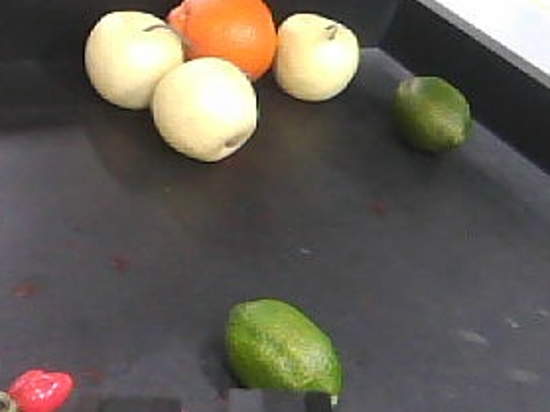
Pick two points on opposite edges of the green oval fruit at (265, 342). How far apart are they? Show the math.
Physical size ≈ 6.3 cm
Opposite edges: (227, 339), (335, 350)
Apparent size = sqrt((335 - 227)^2 + (350 - 339)^2) = 109 px
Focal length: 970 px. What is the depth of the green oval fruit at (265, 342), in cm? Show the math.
Depth = focal length * physical size / apparent size = 970 * 6.3 / 109 = 56.1 cm
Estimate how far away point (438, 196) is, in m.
0.838
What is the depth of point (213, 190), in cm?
75.9
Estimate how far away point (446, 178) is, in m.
0.869
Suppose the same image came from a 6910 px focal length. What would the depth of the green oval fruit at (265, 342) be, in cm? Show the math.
Depth = focal length * physical size / apparent size = 6910 * 6.3 / 109 = 399.4 cm
